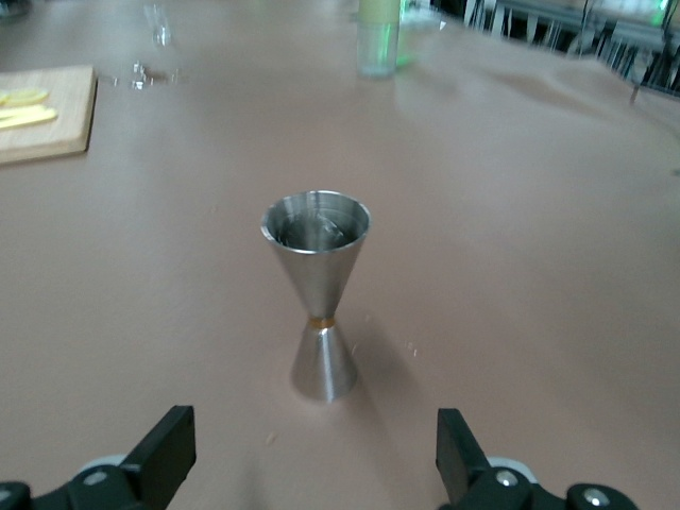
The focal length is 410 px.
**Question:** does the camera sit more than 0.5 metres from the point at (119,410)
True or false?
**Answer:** false

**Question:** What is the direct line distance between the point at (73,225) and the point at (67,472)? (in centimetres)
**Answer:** roughly 24.1 centimetres

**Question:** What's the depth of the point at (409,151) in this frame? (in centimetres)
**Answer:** roughly 50.0 centimetres

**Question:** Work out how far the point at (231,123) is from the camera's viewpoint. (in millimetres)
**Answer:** roughly 565 millimetres

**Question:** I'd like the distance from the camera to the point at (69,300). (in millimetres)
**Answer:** roughly 299 millimetres

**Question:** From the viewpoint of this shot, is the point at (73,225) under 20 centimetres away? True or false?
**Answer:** false

